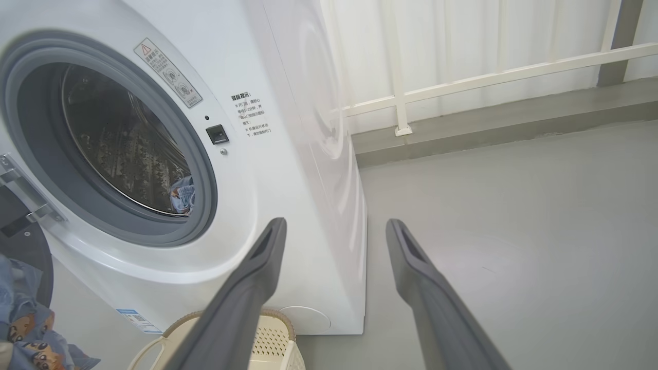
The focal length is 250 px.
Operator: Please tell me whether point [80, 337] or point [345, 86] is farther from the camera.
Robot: point [345, 86]
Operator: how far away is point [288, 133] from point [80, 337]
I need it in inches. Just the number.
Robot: 37.9
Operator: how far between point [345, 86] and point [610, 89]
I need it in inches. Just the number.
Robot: 44.1
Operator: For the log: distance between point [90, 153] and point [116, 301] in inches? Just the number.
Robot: 13.5
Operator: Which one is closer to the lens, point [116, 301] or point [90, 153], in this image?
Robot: point [90, 153]
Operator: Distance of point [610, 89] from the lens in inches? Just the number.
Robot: 39.3
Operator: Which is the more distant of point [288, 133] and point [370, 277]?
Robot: point [370, 277]
